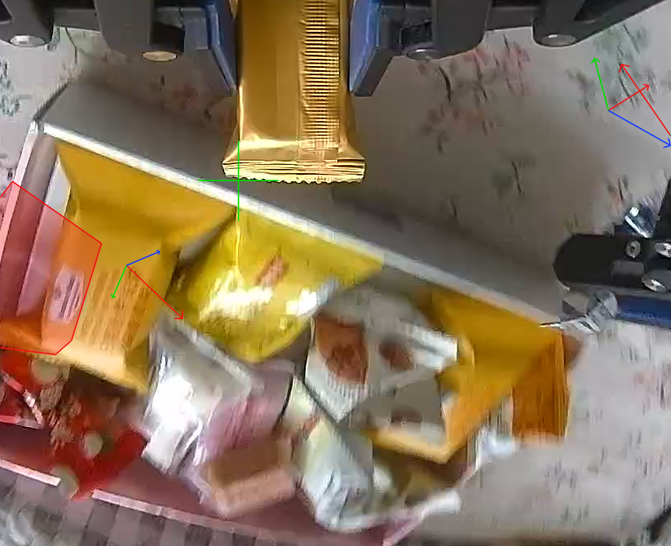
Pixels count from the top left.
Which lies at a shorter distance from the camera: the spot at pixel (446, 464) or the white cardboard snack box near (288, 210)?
the white cardboard snack box near (288, 210)
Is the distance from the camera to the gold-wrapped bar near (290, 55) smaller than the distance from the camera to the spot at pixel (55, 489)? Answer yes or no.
yes
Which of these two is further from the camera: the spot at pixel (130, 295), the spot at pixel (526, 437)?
the spot at pixel (526, 437)
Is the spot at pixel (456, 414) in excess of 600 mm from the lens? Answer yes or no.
no
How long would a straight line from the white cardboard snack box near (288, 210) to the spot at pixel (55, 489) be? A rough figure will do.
242 mm
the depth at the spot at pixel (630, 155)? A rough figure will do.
264 mm
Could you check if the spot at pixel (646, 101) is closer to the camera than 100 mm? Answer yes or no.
no
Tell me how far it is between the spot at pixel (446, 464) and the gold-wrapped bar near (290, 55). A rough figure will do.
262 mm
